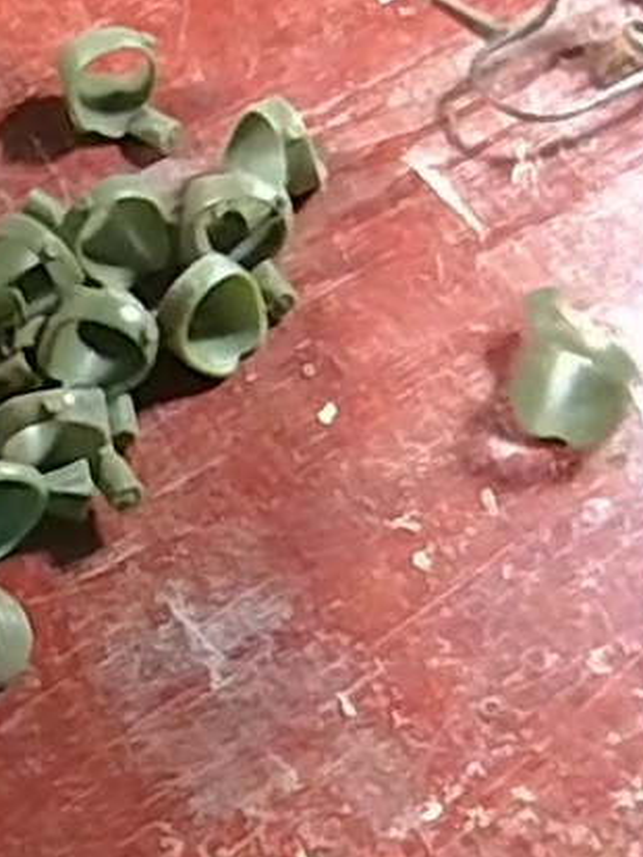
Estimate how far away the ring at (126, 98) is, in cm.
30.1
